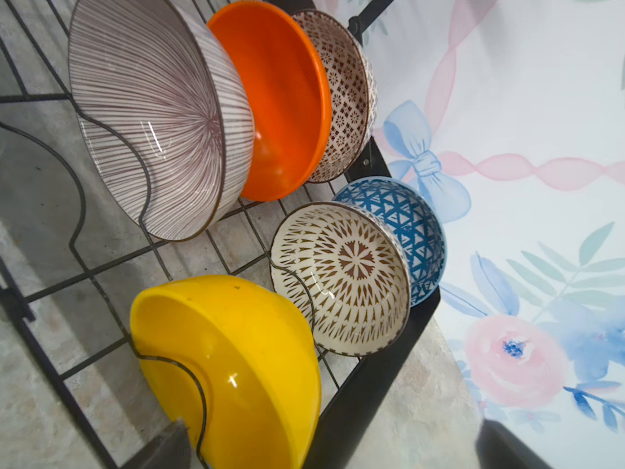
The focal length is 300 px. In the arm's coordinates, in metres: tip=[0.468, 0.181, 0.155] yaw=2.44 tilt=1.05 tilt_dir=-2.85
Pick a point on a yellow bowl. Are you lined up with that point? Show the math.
Yellow bowl: pixel (215, 324)
Where the gripper would land, going straight down: (182, 413)
Error right in the picture: about -0.024 m (measured in the arm's xy plane; from this camera angle, the point appears right of the landing spot)
Error up in the picture: about 0.036 m
Picture right, in the arm's axes = (cos(yaw), sin(yaw)) = (cos(2.44), sin(2.44)) = (-0.764, 0.645)
Picture up, in the arm's axes = (-sin(yaw), cos(yaw)) = (-0.645, -0.764)
Move = error right * picture right + error up * picture up = -0.024 * (-0.764, 0.645) + 0.036 * (-0.645, -0.764) = (-0.005, -0.043) m
Goal = tip + move = (0.468, 0.181) + (-0.005, -0.043) = (0.463, 0.138) m
Length of the move = sqrt((-0.005)^2 + (-0.043)^2) = 0.043 m
Lined up (within 0.02 m)? 0.043 >= 0.02, so no
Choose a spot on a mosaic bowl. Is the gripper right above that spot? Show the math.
Mosaic bowl: pixel (332, 243)
Where the gripper would land, going straight down: (182, 413)
Error right in the picture: about 0.092 m
Error up in the picture: about 0.120 m
Picture right, in the arm's axes = (cos(yaw), sin(yaw)) = (cos(2.44), sin(2.44)) = (-0.764, 0.645)
Picture up, in the arm's axes = (-sin(yaw), cos(yaw)) = (-0.645, -0.764)
Move = error right * picture right + error up * picture up = 0.092 * (-0.764, 0.645) + 0.120 * (-0.645, -0.764) = (-0.148, -0.032) m
Goal = tip + move = (0.468, 0.181) + (-0.148, -0.032) = (0.320, 0.149) m
Length of the move = sqrt((-0.148)^2 + (-0.032)^2) = 0.151 m
Lined up (within 0.02 m)? 0.151 >= 0.02, so no
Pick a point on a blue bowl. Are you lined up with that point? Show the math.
Blue bowl: pixel (383, 196)
Where the gripper would land, going straight down: (182, 413)
Error right in the picture: about 0.114 m
Error up in the picture: about 0.155 m
Picture right, in the arm's axes = (cos(yaw), sin(yaw)) = (cos(2.44), sin(2.44)) = (-0.764, 0.645)
Picture up, in the arm's axes = (-sin(yaw), cos(yaw)) = (-0.645, -0.764)
Move = error right * picture right + error up * picture up = 0.114 * (-0.764, 0.645) + 0.155 * (-0.645, -0.764) = (-0.187, -0.045) m
Goal = tip + move = (0.468, 0.181) + (-0.187, -0.045) = (0.281, 0.136) m
Length of the move = sqrt((-0.187)^2 + (-0.045)^2) = 0.192 m
Lined up (within 0.02 m)? 0.192 >= 0.02, so no
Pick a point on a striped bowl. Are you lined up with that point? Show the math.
Striped bowl: pixel (156, 82)
Where the gripper would land, going straight down: (182, 413)
Error right in the picture: about -0.054 m
Error up in the picture: about 0.174 m
Picture right, in the arm's axes = (cos(yaw), sin(yaw)) = (cos(2.44), sin(2.44)) = (-0.764, 0.645)
Picture up, in the arm's axes = (-sin(yaw), cos(yaw)) = (-0.645, -0.764)
Move = error right * picture right + error up * picture up = -0.054 * (-0.764, 0.645) + 0.174 * (-0.645, -0.764) = (-0.071, -0.168) m
Goal = tip + move = (0.468, 0.181) + (-0.071, -0.168) = (0.397, 0.013) m
Length of the move = sqrt((-0.071)^2 + (-0.168)^2) = 0.182 m
Lined up (within 0.02 m)? 0.182 >= 0.02, so no
